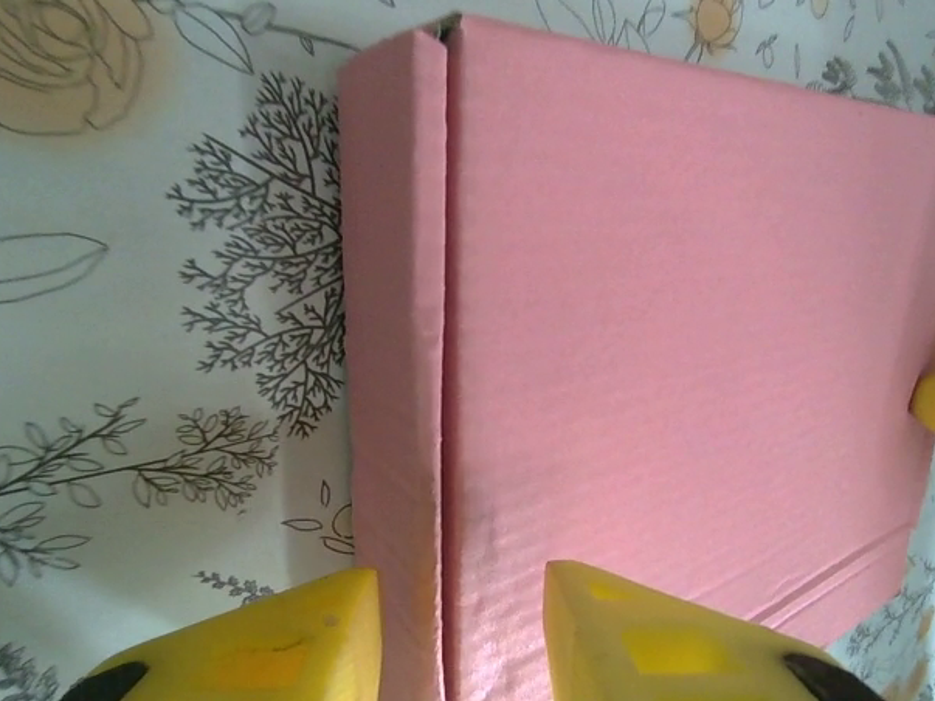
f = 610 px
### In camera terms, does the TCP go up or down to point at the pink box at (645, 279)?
up

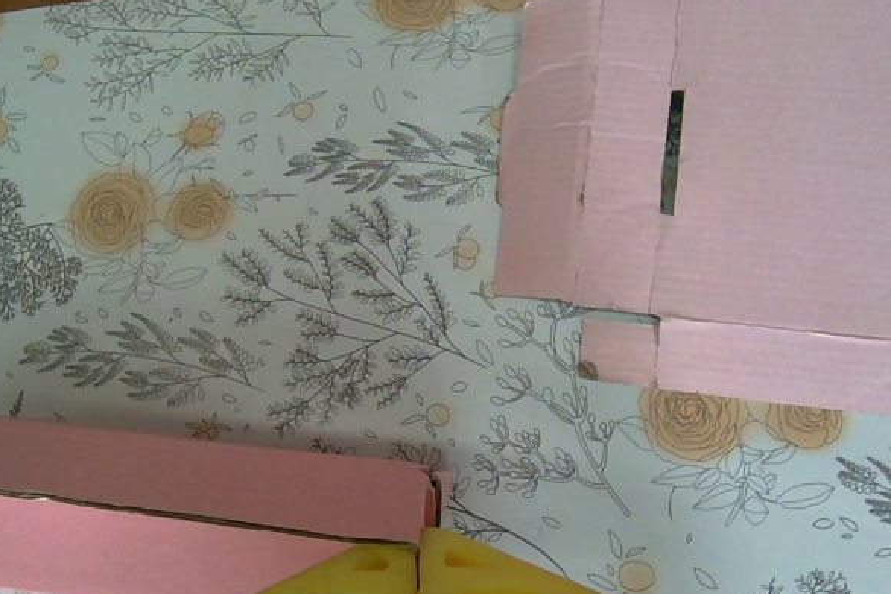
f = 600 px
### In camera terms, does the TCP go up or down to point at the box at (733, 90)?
up

